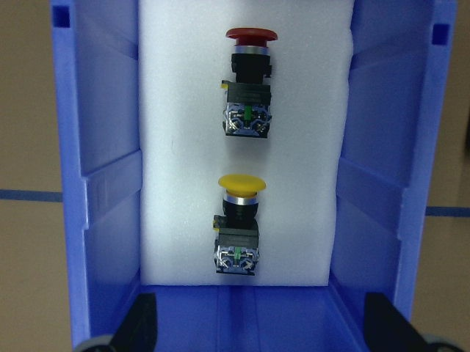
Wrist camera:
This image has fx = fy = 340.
How should I move, left or right, to get my gripper in line with the yellow button at (240, 185)?
Answer:
Left
Which vertical adjustment, up or down in the camera picture, aims the jaws straight at the yellow button at (240, 185)?
Answer:
Up
what's the forward distance to the yellow button at (240, 185) from the fingertips along the gripper's pointing direction
Answer:
0.110 meters
